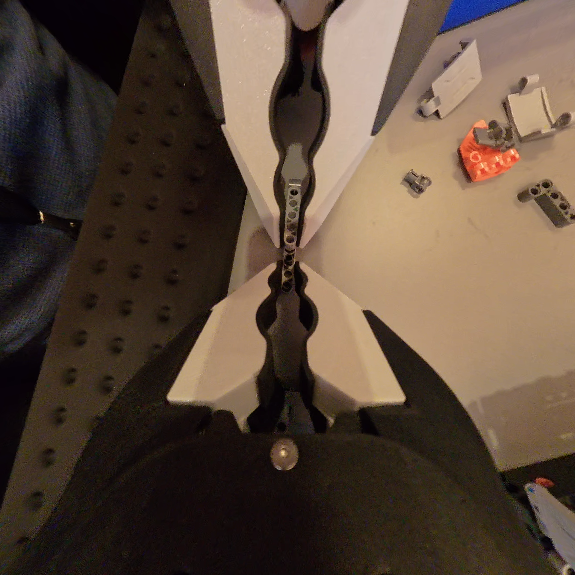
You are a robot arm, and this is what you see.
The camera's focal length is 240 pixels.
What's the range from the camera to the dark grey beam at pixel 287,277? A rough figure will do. Maybe 14 centimetres.
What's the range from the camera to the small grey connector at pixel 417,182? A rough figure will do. Maybe 15 centimetres.
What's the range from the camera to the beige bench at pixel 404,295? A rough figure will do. Maybe 15 centimetres.
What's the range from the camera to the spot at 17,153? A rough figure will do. Maybe 14 centimetres.
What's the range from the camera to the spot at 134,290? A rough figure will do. Maybe 14 centimetres.
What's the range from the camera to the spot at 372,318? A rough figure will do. Maybe 9 centimetres.
